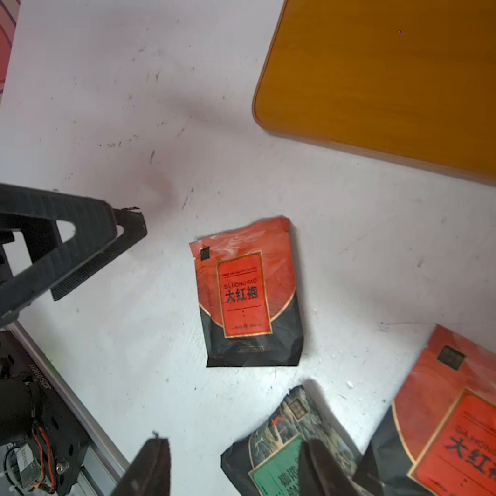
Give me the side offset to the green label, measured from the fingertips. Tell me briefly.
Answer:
2.1 centimetres to the right or so.
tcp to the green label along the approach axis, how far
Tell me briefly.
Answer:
6.1 centimetres.
